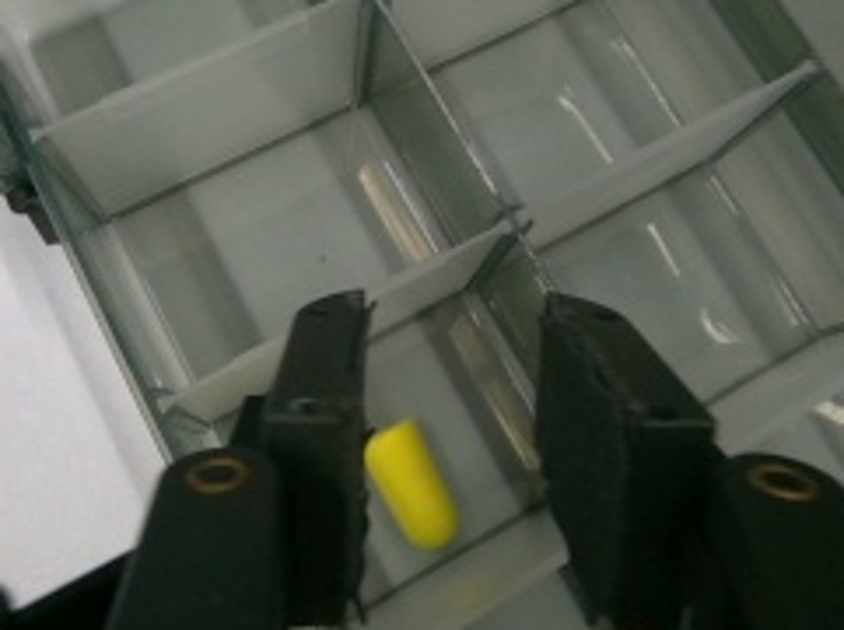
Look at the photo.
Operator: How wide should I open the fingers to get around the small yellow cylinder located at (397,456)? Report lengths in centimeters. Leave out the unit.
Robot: 1.1
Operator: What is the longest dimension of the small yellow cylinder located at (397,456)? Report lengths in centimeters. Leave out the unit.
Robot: 2.5
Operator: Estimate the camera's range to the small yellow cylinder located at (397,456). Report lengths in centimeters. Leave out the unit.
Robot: 14.3
